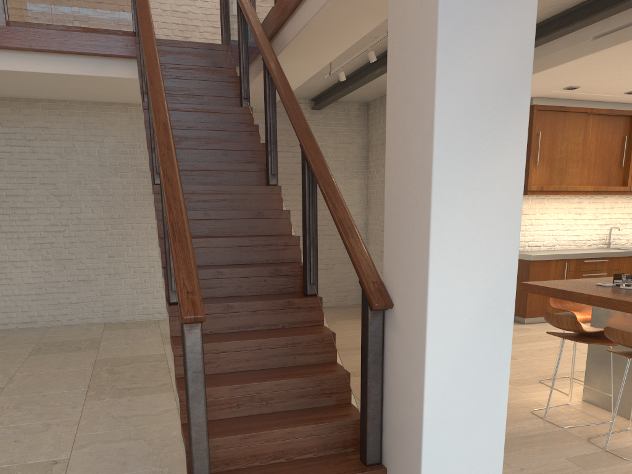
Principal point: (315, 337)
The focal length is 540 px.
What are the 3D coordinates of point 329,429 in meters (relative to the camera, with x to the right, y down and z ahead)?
(0.08, 0.51, 2.94)

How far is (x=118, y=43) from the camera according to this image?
5.47 meters

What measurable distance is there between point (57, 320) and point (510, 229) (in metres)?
6.55

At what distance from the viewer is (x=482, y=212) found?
2.27 meters

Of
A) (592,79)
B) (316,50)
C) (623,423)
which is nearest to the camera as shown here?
(623,423)

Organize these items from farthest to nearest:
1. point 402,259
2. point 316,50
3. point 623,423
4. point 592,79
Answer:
point 592,79 > point 316,50 > point 623,423 > point 402,259

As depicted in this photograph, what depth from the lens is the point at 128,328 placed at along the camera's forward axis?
23.3ft

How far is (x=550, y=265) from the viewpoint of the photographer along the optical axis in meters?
6.96

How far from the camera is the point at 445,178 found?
218 centimetres

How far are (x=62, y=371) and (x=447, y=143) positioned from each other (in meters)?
4.36

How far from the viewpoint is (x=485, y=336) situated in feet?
7.91

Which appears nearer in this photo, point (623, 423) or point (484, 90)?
point (484, 90)

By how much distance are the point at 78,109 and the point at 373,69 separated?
12.3ft

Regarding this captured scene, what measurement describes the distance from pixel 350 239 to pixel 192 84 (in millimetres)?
3473

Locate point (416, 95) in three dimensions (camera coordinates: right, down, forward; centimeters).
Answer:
(42, -100, 223)

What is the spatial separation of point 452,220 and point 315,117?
6.15 meters

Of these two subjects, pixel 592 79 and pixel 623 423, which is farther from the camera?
pixel 592 79

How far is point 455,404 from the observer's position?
8.00 ft

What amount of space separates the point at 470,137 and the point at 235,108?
343 centimetres

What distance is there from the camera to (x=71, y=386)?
4.73 m

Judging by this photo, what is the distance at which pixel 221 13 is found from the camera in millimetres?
5761

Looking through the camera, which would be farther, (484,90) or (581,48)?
(581,48)

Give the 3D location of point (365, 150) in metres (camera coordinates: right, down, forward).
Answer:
(0.75, -2.81, 8.08)
